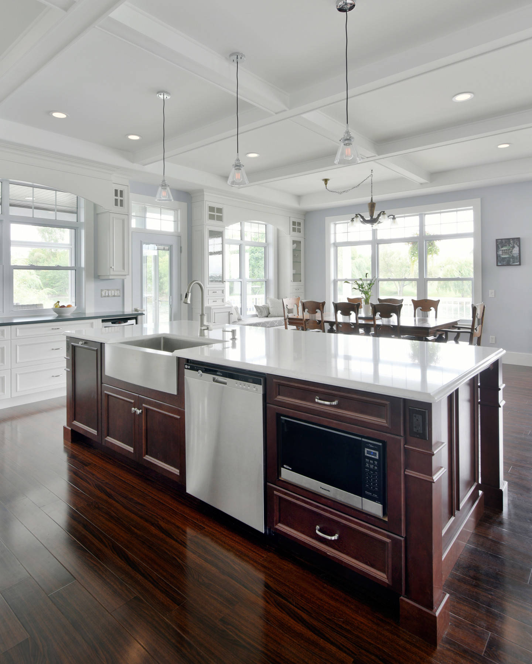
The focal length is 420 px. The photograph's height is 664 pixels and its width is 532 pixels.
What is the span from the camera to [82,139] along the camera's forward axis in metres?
4.89

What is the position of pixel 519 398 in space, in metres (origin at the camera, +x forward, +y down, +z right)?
(4.48, 0.72, 2.72)

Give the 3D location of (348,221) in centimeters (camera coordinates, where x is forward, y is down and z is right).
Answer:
(827, -219, 163)

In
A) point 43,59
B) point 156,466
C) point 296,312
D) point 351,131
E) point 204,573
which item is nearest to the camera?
point 204,573

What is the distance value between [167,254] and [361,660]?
19.8 ft

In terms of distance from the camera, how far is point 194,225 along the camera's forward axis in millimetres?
6805

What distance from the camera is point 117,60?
316 centimetres

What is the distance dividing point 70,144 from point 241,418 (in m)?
4.36

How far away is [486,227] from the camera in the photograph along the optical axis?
6562 millimetres

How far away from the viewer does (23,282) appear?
199 inches

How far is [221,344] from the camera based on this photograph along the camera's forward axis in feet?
8.23

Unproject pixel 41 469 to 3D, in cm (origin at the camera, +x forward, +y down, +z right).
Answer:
(284, 94, -153)

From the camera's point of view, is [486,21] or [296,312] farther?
[296,312]

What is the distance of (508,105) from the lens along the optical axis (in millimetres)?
4094

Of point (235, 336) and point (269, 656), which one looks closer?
point (269, 656)

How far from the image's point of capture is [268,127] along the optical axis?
4492 mm

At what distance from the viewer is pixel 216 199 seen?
269 inches

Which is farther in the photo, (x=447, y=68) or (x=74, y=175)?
(x=74, y=175)

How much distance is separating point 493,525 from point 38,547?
89.3 inches

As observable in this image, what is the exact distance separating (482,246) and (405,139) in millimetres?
2614

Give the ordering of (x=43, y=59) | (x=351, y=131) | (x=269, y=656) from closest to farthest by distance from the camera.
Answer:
(x=269, y=656), (x=43, y=59), (x=351, y=131)

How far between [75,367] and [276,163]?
4.20 meters

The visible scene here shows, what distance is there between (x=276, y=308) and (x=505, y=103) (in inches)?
199
